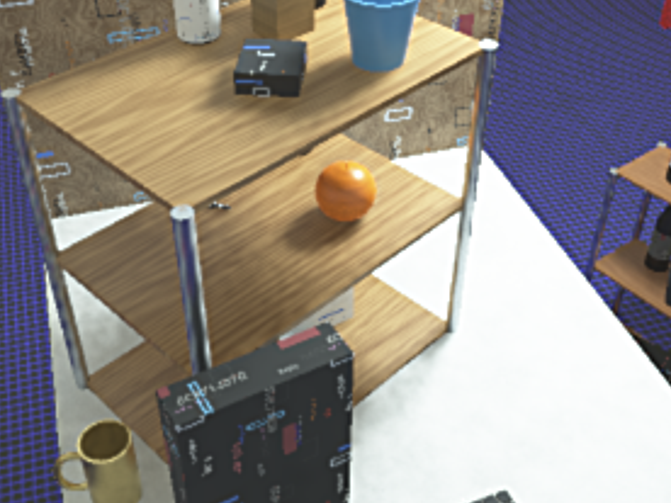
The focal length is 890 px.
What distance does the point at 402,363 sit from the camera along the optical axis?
51.53 inches

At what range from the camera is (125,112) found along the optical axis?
0.940 metres

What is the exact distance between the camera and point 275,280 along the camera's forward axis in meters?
1.091

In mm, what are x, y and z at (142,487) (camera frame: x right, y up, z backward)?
(-249, -303, -1145)

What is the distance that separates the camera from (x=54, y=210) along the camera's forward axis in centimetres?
156.6

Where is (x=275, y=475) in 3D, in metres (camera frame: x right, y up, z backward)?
(-0.064, -0.240, -0.960)

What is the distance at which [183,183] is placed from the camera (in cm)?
84.3

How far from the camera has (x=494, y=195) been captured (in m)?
1.642

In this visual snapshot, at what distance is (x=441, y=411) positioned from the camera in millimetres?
1253

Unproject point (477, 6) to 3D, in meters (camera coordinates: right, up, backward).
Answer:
(0.252, 0.436, -1.566)

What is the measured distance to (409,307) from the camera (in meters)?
1.399

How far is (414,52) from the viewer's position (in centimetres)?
104.9
